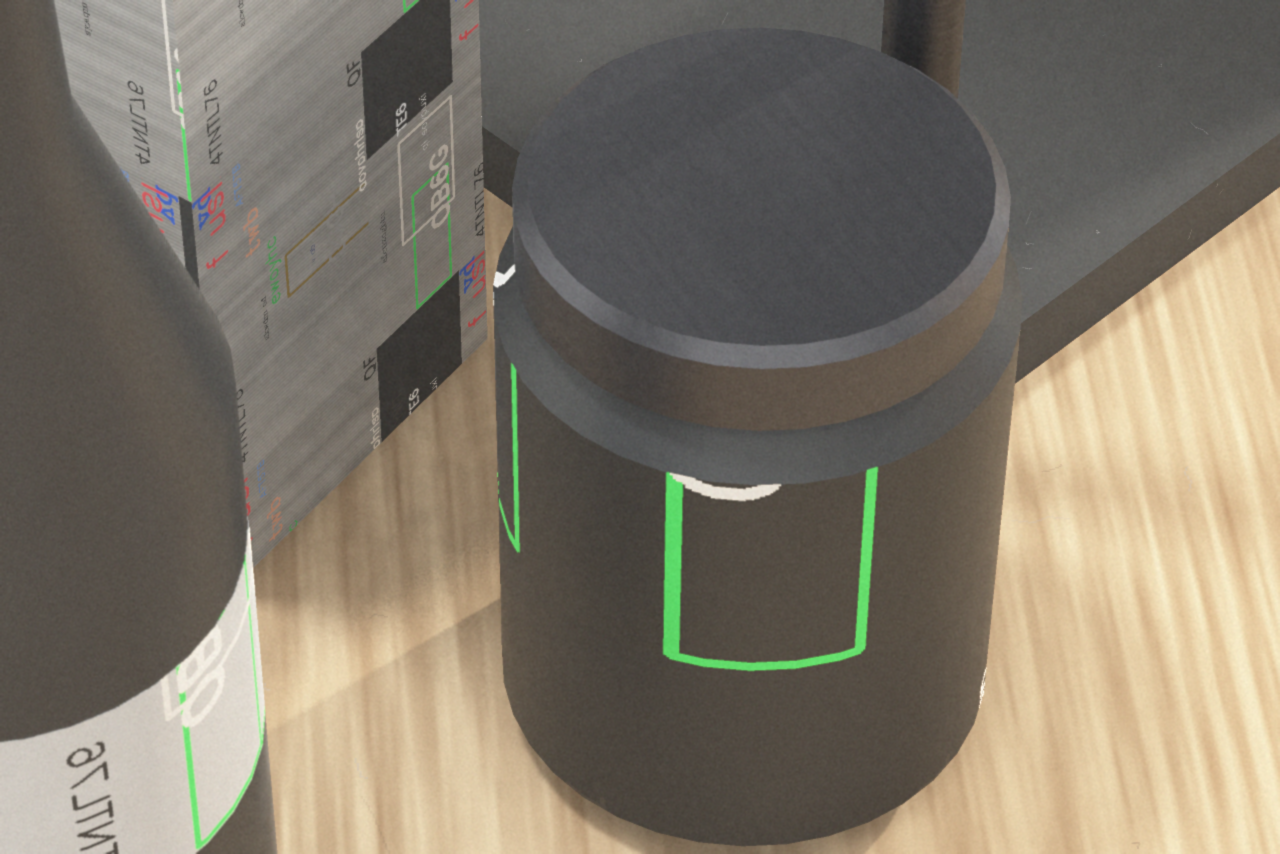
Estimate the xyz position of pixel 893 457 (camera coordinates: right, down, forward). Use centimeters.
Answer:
(3.2, 0.4, 53.7)

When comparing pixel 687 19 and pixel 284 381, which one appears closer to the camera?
pixel 284 381

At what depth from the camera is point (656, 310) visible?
528 mm

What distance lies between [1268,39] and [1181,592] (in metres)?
0.113

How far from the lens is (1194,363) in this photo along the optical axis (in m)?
0.661

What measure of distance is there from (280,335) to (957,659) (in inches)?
4.24

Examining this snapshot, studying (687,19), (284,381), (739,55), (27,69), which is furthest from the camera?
(687,19)

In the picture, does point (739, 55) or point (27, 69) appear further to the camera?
point (739, 55)

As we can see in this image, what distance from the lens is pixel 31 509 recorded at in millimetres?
438

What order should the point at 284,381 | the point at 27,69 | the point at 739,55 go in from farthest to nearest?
the point at 284,381 > the point at 739,55 > the point at 27,69

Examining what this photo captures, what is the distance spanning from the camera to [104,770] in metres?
0.467

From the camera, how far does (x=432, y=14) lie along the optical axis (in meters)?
0.604

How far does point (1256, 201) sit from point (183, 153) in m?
0.202

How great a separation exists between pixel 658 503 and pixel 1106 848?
0.096 meters

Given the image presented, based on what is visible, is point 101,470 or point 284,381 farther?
point 284,381

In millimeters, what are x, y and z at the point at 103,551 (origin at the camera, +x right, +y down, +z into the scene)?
(-56, 13, 444)

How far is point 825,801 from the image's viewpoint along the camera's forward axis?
0.582m

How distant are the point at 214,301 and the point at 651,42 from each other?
0.132 metres

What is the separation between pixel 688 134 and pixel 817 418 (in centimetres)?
4.5

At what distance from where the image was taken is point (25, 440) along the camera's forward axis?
43.5 centimetres

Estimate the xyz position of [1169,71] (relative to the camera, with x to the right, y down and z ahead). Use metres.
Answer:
(0.086, -0.058, 0.689)

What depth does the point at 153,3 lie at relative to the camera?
1.794ft

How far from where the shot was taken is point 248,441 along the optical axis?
611 millimetres
